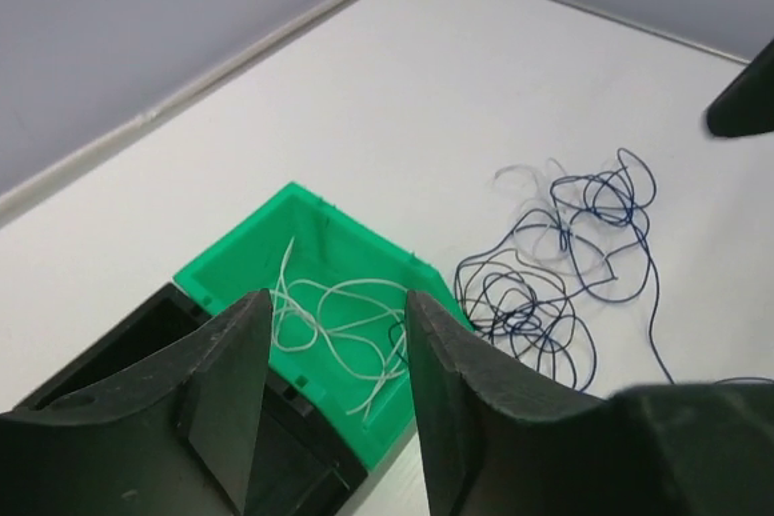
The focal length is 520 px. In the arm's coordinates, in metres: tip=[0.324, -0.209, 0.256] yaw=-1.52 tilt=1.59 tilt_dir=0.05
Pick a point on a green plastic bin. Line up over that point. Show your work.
Green plastic bin: pixel (334, 248)
Going straight down, the gripper lands at: (374, 507)
Offset right in the picture ≈ -0.026 m
Offset up in the picture ≈ 0.178 m
Picture right, in the arm's axes = (cos(yaw), sin(yaw)) = (cos(-1.52), sin(-1.52)) = (0.051, -0.999)
Picture up, in the arm's axes = (-sin(yaw), cos(yaw)) = (0.999, 0.051)
Move = offset right × picture right + offset up × picture up = -0.026 × (0.051, -0.999) + 0.178 × (0.999, 0.051) = (0.176, 0.035) m
Target = tip + move = (0.324, -0.209) + (0.176, 0.035) = (0.500, -0.174) m
Length of the move = √(0.176² + 0.035²) = 0.179 m
Lined up to begin with (within 0.02 m)? 0.179 ≥ 0.02, so no
